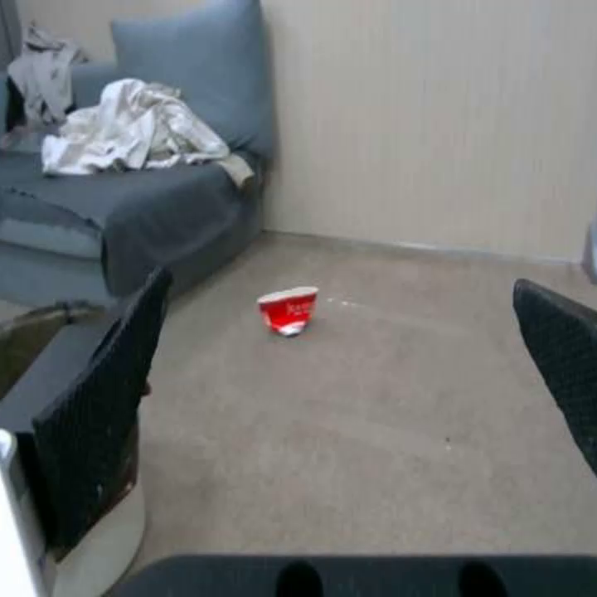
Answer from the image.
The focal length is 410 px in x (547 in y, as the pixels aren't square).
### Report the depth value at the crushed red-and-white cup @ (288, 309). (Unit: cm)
103.3cm

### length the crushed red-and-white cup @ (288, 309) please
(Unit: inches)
5.1in

